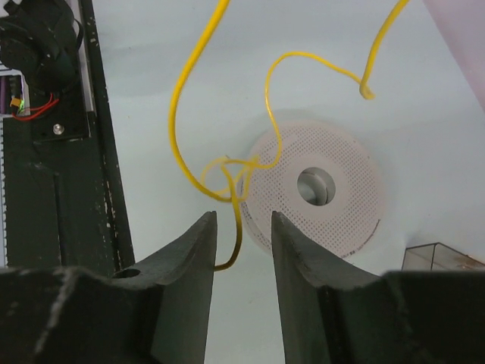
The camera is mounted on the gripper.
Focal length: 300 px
1. how much distance between gripper fingers and the white perforated plastic spool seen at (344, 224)
A rough figure will do. Spell it out.
Twenty-seven centimetres.
